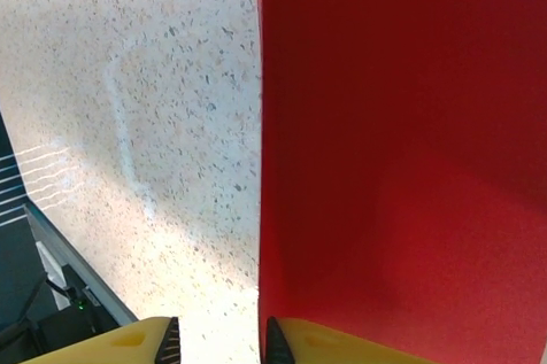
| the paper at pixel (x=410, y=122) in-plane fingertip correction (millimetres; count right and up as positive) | [49, 32] |
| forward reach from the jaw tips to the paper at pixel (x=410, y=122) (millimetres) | 42 |
